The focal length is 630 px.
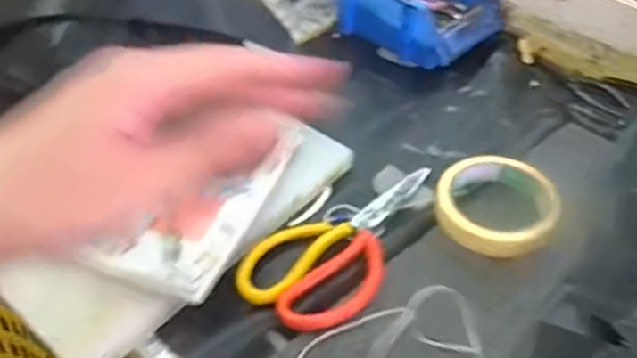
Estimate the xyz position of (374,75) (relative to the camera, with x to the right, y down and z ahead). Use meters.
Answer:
(0.064, -0.119, 0.721)

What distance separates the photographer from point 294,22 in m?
0.805

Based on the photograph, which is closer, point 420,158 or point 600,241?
point 600,241

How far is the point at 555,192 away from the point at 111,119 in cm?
39.9

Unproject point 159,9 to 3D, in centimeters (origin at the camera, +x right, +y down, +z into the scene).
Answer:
(-14.6, -15.6, 57.7)

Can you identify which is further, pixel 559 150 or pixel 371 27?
pixel 371 27

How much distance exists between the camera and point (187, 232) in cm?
49.6

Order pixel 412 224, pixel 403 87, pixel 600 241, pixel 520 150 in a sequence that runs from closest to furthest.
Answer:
1. pixel 600 241
2. pixel 412 224
3. pixel 520 150
4. pixel 403 87

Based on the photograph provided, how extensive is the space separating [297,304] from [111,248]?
0.150 m

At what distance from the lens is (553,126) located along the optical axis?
62.3 centimetres

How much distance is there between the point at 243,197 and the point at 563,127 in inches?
12.68

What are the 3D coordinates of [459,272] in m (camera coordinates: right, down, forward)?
(0.109, 0.073, 0.486)

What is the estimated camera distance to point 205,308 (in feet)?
1.574

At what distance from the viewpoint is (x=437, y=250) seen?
1.641 ft

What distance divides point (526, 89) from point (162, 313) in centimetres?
44.6

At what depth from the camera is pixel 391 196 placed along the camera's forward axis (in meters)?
0.558

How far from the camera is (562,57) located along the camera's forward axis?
708 mm

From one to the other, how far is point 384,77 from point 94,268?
0.394 metres

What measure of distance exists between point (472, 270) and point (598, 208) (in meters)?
0.106

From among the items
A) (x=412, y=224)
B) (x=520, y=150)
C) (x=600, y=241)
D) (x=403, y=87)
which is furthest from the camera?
(x=403, y=87)

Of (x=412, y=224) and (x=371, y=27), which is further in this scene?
(x=371, y=27)

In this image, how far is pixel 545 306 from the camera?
17.64 inches

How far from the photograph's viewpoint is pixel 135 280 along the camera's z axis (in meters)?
0.464
